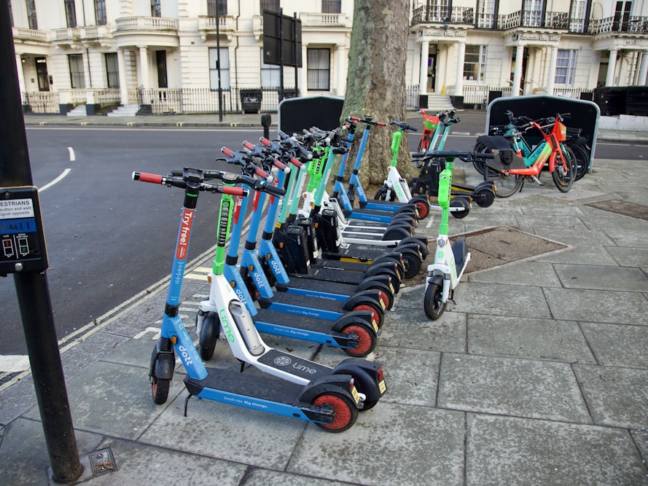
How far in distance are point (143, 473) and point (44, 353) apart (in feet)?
2.80

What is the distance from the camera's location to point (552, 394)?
138 inches

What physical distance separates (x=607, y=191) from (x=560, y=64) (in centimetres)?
2983

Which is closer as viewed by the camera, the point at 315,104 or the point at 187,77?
the point at 315,104

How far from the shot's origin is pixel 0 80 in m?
2.31

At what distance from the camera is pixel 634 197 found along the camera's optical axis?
9.34m

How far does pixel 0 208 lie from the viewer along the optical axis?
237 cm

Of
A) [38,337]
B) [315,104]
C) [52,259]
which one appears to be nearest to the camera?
[38,337]

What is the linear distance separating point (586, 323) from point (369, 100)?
6295 mm

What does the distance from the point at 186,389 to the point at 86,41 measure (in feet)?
120

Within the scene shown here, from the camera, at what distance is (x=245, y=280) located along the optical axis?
4.55m

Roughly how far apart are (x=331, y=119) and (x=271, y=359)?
8.34 meters

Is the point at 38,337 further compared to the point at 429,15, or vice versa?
the point at 429,15

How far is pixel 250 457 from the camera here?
2952mm

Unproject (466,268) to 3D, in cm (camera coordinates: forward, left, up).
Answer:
(587, -159, -29)

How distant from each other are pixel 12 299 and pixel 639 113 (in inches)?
958

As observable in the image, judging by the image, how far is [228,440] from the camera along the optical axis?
3.09 m

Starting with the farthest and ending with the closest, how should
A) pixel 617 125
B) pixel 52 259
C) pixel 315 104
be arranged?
pixel 617 125 > pixel 315 104 > pixel 52 259

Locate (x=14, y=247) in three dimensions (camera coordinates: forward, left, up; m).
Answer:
(2.42, 1.46, -0.02)

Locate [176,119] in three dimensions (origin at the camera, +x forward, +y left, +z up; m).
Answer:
(28.29, 8.09, 6.77)

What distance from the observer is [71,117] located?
3141cm

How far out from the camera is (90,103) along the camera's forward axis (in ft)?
106

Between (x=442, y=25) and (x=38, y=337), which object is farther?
(x=442, y=25)
